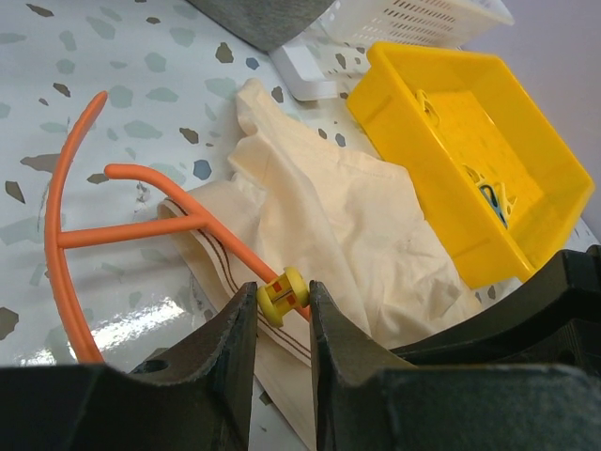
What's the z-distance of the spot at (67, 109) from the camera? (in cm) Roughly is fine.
20 cm.
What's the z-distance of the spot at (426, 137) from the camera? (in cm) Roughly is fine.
30 cm.
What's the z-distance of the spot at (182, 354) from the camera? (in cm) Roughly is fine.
8 cm.
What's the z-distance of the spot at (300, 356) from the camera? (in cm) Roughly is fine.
20 cm.
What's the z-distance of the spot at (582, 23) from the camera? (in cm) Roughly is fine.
57 cm.
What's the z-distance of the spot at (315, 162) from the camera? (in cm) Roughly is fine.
29 cm.
